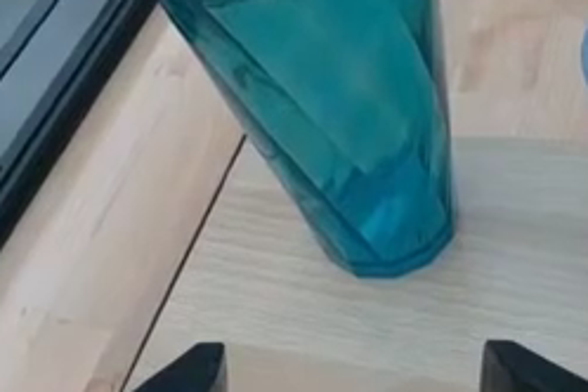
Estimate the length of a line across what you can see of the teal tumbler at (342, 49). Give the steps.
True size ≈ 7.6 cm
Opposite edges: (205, 61), (440, 42)
Size in the image = √((440 − 205)² + (61 − 42)²) = 236 px
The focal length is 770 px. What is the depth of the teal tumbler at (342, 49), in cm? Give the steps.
Distance = focal length × true size / size in the image = 770 × 7.6 / 236 = 24.8 cm
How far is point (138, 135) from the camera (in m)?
0.508
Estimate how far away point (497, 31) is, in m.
0.460
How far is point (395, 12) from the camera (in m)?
0.221
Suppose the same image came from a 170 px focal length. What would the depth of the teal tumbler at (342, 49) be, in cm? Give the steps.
Distance = focal length × true size / size in the image = 170 × 7.6 / 236 = 5.5 cm
